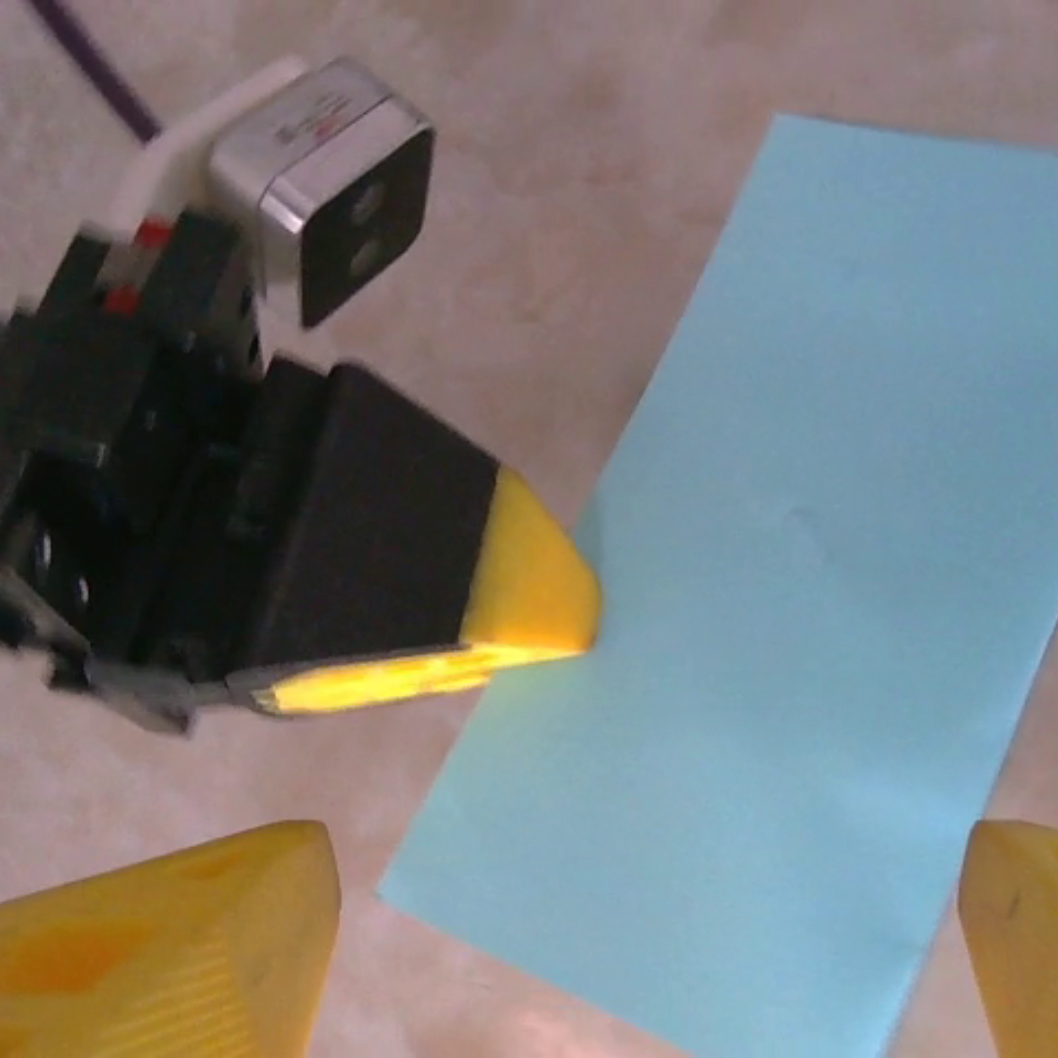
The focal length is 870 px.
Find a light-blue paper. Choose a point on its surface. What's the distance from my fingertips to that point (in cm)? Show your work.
Where the fingertips would meet: at (652, 865), depth ≈ 9.3 cm
Light-blue paper: at (869, 554), depth ≈ 18.6 cm
Ahead = object depth - fingertip depth = 18.6 - 9.3 = 9.3 cm
Right of the fingertips ≈ 4.7 cm
Down from the fingertips ≈ -3.2 cm
Straight-line distance = sqrt(ahead^2 + right^2 + down^2) = sqrt(9.3^2 + 4.7^2 + (-3.2)^2) = 10.9 cm
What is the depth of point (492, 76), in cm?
28.2
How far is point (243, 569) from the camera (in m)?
0.147
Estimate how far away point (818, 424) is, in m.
0.199
